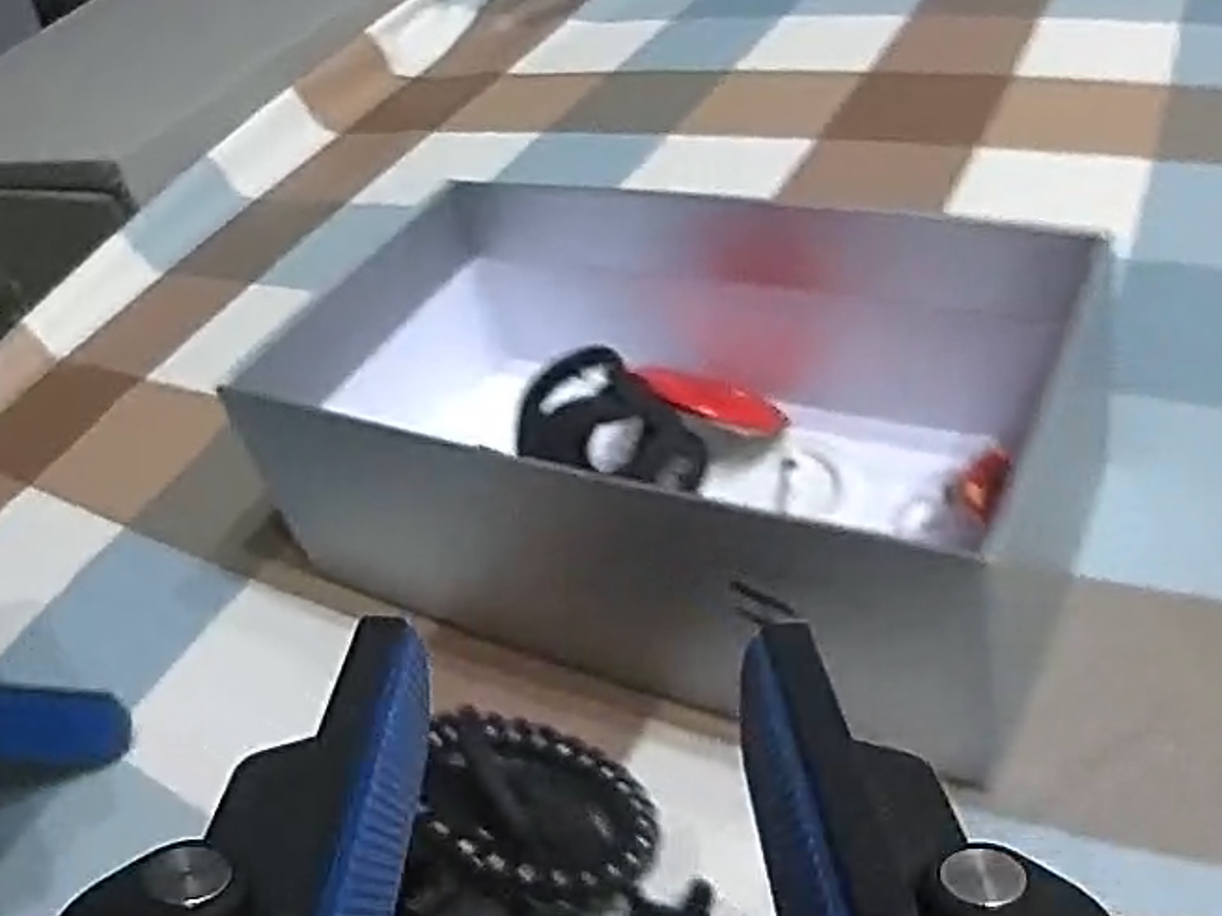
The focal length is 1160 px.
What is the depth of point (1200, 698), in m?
0.20
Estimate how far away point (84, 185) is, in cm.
51.7
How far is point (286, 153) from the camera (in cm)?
55.0
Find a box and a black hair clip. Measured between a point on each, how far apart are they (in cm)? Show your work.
Box: at (922, 344), depth ≈ 26.4 cm
Black hair clip: at (579, 394), depth ≈ 26.3 cm
Offset in the image plane ≈ 8.2 cm
Depth offset = 26.4 − 26.3 = 0.1 cm
Distance = √(offset in the image plane² + depth offset²) = √(8.2² + 0.1²) = 8.2 cm
